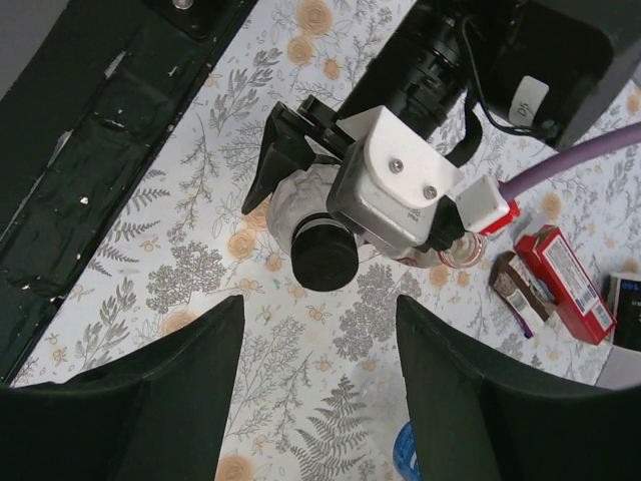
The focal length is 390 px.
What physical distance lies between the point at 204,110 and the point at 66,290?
0.21 m

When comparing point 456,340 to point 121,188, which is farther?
point 121,188

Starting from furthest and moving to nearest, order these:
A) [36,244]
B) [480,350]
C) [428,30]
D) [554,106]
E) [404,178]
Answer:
1. [36,244]
2. [428,30]
3. [554,106]
4. [404,178]
5. [480,350]

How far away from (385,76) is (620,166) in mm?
560

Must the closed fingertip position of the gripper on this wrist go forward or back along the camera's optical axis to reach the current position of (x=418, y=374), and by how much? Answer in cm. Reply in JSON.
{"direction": "back", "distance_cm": 4.7}

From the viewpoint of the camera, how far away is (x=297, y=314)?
0.44m

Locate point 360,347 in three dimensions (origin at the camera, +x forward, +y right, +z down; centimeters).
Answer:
(46.8, 4.7, 12.2)

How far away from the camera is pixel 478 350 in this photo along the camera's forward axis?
0.287 feet

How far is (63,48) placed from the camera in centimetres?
34.7

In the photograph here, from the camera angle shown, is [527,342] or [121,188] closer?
[121,188]

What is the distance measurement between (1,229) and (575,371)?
0.75 metres

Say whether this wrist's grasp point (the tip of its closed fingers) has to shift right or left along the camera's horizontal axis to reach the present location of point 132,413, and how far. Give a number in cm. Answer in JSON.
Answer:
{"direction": "left", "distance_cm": 2.7}

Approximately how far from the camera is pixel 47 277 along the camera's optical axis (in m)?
0.36

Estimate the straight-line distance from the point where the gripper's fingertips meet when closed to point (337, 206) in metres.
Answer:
0.04

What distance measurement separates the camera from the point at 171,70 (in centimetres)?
38.0

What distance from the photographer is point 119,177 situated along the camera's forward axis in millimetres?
373

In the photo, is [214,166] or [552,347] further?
[552,347]

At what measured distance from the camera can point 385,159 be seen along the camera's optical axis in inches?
6.14

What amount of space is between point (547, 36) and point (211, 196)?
31.3cm

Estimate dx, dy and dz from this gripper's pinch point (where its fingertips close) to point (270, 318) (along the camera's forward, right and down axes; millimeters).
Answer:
(280, -53, 61)

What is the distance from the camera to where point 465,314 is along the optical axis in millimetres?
516

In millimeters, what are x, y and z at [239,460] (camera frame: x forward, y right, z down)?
(431, -89, 238)

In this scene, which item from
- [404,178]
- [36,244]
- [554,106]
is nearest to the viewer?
[404,178]

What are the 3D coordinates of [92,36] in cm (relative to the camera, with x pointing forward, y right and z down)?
(35.4, -20.8, -18.9)

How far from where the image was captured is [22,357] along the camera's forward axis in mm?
356

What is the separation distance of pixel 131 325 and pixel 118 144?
0.571 feet

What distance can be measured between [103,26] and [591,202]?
0.66 m
